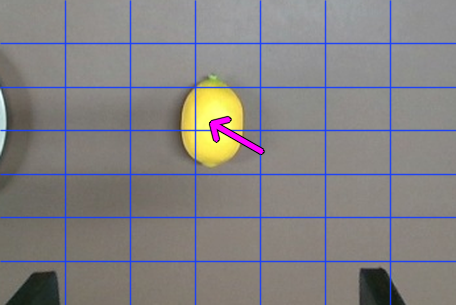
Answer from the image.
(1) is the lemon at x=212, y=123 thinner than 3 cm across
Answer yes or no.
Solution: No
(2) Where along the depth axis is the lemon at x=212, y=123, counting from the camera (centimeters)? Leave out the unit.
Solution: 49.5
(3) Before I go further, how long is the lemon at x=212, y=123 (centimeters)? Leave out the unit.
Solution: 9.2
